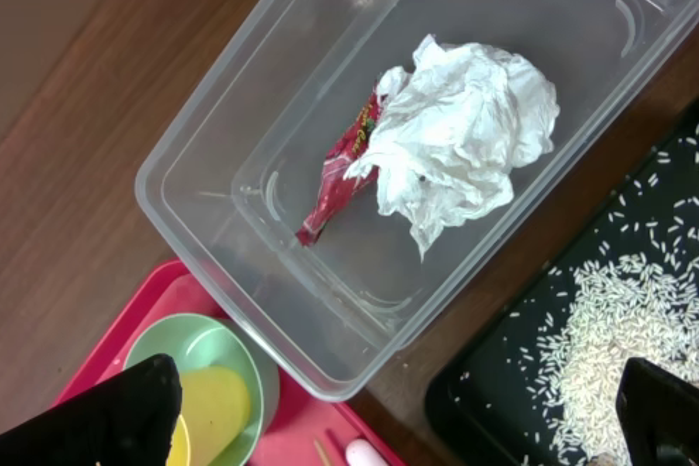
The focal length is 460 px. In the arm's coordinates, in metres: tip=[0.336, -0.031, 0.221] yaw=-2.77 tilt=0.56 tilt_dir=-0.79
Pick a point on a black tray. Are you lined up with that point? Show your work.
Black tray: pixel (482, 410)
Spot straight below the gripper: (481, 287)
Gap right in the image: about 0.001 m
Gap up in the image: about -0.084 m
Image right, in the arm's axes = (cos(yaw), sin(yaw)) = (cos(-2.77), sin(-2.77)) = (-0.932, -0.363)
Image up, in the arm's axes = (-sin(yaw), cos(yaw)) = (0.363, -0.932)
Move = gap right * image right + gap up * image up = 0.001 * (-0.932, -0.363) + (-0.084) * (0.363, -0.932) = (-0.031, 0.078) m
Goal = tip + move = (0.336, -0.031) + (-0.031, 0.078) = (0.305, 0.047) m
Distance to move = sqrt((-0.031)^2 + 0.078^2) = 0.084 m
Lined up (within 0.02 m)? 0.084 >= 0.02, so no
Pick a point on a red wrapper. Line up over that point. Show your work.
Red wrapper: pixel (338, 191)
Spot straight below the gripper: (481, 287)
Gap right in the image: about -0.098 m
Gap up in the image: about 0.067 m
Image right, in the arm's axes = (cos(yaw), sin(yaw)) = (cos(-2.77), sin(-2.77)) = (-0.932, -0.363)
Image up, in the arm's axes = (-sin(yaw), cos(yaw)) = (0.363, -0.932)
Move = gap right * image right + gap up * image up = -0.098 * (-0.932, -0.363) + 0.067 * (0.363, -0.932) = (0.116, -0.027) m
Goal = tip + move = (0.336, -0.031) + (0.116, -0.027) = (0.452, -0.058) m
Distance to move = sqrt(0.116^2 + (-0.027)^2) = 0.119 m
Lined up before moving (within 0.02 m)? 0.119 >= 0.02, so no
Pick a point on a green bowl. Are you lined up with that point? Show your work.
Green bowl: pixel (187, 336)
Spot straight below the gripper: (481, 287)
Gap right in the image: about -0.215 m
Gap up in the image: about -0.041 m
Image right, in the arm's axes = (cos(yaw), sin(yaw)) = (cos(-2.77), sin(-2.77)) = (-0.932, -0.363)
Image up, in the arm's axes = (-sin(yaw), cos(yaw)) = (0.363, -0.932)
Move = gap right * image right + gap up * image up = -0.215 * (-0.932, -0.363) + (-0.041) * (0.363, -0.932) = (0.185, 0.116) m
Goal = tip + move = (0.336, -0.031) + (0.185, 0.116) = (0.521, 0.085) m
Distance to move = sqrt(0.185^2 + 0.116^2) = 0.218 m
Lined up (within 0.02 m)? 0.218 >= 0.02, so no
